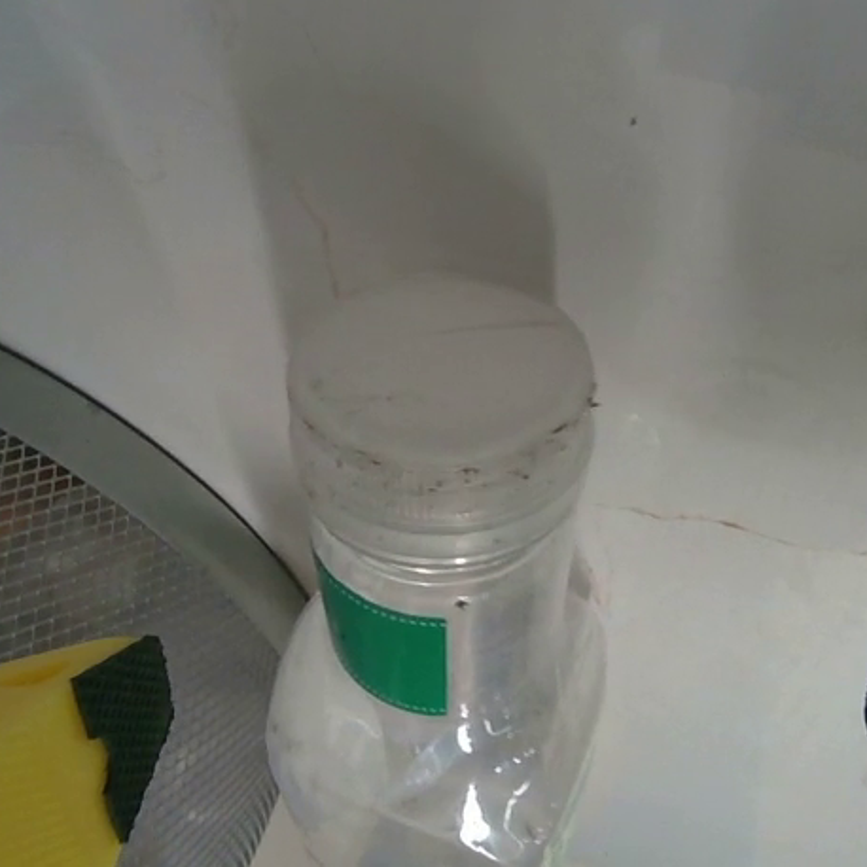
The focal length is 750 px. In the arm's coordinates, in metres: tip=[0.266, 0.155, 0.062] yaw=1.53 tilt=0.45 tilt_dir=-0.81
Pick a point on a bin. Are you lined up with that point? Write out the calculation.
Bin: at (25, 508)
Spot straight below the gripper: (560, 573)
Offset right in the picture ≈ -0.125 m
Offset up in the picture ≈ -0.041 m (measured in the arm's xy plane; from this camera angle, the point appears above the landing spot)
Picture right, in the arm's axes = (cos(yaw), sin(yaw)) = (cos(1.53), sin(1.53)) = (0.041, 0.999)
Picture up, in the arm's axes = (-sin(yaw), cos(yaw)) = (-0.999, 0.041)
Move = offset right × picture right + offset up × picture up = -0.125 × (0.041, 0.999) + (-0.041) × (-0.999, 0.041) = (0.036, -0.127) m
Goal = tip + move = (0.266, 0.155) + (0.036, -0.127) = (0.302, 0.028) m
Length of the move = √(0.036² + (-0.127)²) = 0.132 m
Lined up (within 0.02 m)? 0.132 ≥ 0.02, so no
